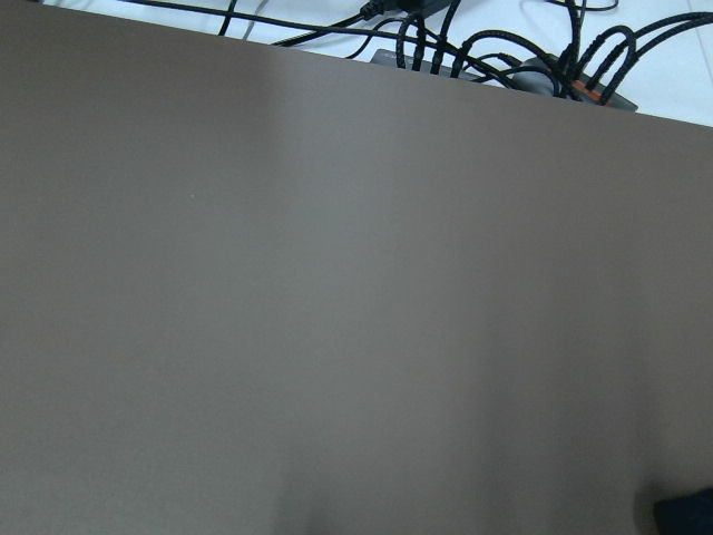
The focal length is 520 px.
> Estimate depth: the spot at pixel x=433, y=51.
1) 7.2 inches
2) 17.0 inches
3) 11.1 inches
2
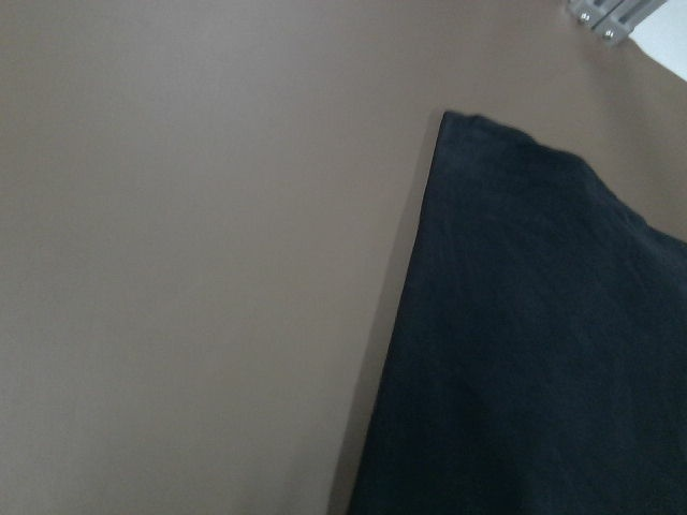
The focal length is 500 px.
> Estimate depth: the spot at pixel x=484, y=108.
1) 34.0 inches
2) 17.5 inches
2
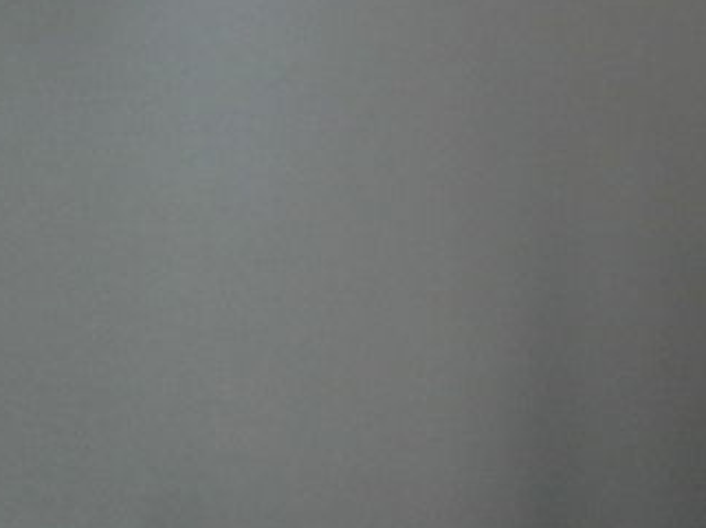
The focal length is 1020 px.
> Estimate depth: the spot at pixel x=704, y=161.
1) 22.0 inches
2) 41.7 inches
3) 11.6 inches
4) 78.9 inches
3
